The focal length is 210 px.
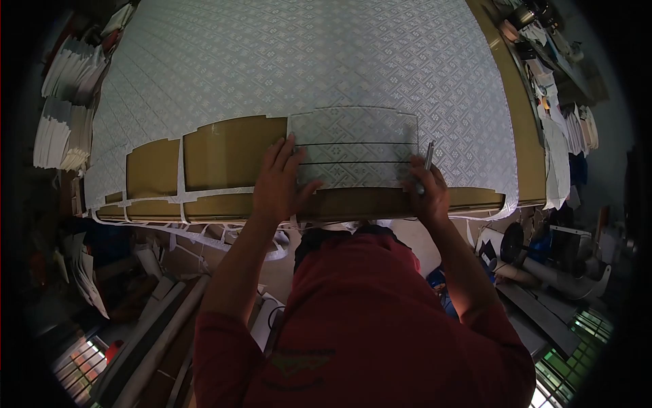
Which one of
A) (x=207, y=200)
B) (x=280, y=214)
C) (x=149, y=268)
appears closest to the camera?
(x=280, y=214)

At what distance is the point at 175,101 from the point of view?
40.8 centimetres

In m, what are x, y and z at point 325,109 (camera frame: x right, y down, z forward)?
(0.006, -0.185, 0.403)

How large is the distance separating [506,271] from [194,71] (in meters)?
2.429

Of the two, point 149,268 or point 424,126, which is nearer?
point 424,126

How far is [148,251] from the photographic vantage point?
136.6 cm

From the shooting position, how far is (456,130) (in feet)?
1.306

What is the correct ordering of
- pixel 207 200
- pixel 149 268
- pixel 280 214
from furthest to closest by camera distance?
pixel 149 268 > pixel 207 200 > pixel 280 214

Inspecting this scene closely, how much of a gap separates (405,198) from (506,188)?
1.075 feet

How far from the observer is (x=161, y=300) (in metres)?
1.087

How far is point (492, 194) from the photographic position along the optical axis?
40.7 centimetres

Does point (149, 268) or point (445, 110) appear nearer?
point (445, 110)

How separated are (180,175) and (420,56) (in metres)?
0.664

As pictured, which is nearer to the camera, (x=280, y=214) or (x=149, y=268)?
(x=280, y=214)

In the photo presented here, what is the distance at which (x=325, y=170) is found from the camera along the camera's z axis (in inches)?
16.13

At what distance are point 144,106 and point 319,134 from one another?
21.83 inches

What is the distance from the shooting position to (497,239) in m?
1.320

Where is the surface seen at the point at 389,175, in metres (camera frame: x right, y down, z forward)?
(0.137, -0.048, 0.407)

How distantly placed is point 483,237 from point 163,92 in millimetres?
2114

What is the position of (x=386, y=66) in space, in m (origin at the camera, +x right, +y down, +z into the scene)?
(0.147, -0.304, 0.393)

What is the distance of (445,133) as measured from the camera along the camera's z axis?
400 mm

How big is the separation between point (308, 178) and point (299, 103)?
0.526 ft

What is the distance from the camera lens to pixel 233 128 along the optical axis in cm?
41.3
